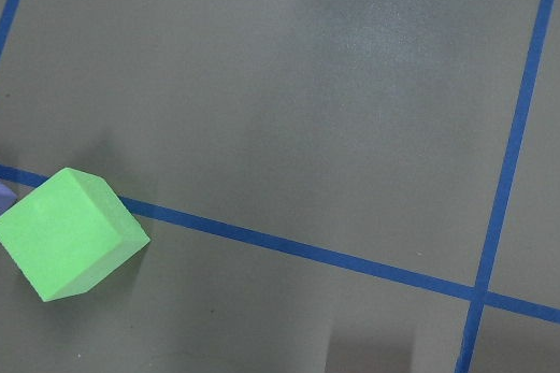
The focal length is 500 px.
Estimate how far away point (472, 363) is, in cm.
36.0
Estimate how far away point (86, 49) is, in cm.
38.1
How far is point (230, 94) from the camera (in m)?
0.377
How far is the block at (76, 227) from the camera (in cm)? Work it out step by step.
Actual span ≈ 7.7 cm
Edge pixels: (22, 270), (117, 197)
Span in the image = √((117 - 22)² + (270 - 197)²) = 120 px
Distance = focal length × actual span / span in the image = 500 × 7.7 / 120 = 32.1 cm
